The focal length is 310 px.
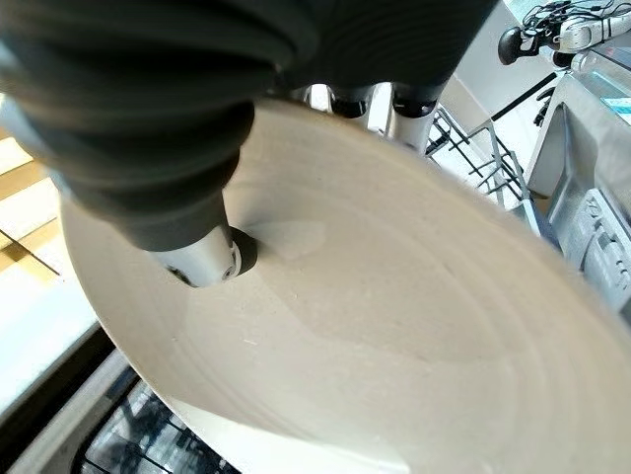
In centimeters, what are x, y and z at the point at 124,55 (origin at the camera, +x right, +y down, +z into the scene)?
(-2.3, -2.5, 4.0)

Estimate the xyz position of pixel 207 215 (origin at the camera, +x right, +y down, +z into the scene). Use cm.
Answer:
(-2.1, -0.8, 7.1)

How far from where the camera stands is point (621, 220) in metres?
0.232

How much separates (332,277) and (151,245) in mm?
59

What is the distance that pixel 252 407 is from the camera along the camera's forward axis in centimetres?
16.1

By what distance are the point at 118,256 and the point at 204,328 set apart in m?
0.050

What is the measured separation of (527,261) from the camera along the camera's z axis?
6.8 cm

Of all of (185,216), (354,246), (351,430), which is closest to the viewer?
(185,216)

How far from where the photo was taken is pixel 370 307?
0.356ft

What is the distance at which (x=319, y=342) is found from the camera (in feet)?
0.436

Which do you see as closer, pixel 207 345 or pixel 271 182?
pixel 271 182

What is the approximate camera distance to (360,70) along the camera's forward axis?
68 millimetres

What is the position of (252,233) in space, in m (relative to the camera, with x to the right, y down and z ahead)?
(-0.016, -0.006, 0.107)

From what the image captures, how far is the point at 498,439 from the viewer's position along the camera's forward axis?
10.3cm

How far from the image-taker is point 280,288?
0.400 ft

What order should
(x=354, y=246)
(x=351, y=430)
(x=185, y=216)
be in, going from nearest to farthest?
(x=185, y=216) < (x=354, y=246) < (x=351, y=430)

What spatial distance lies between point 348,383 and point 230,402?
6.7cm

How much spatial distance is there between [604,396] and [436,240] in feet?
0.172

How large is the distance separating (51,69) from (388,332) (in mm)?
109

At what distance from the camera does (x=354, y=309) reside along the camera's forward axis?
0.113m

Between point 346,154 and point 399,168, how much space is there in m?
0.012

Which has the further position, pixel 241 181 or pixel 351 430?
pixel 351 430

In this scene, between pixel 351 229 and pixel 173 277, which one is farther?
pixel 173 277
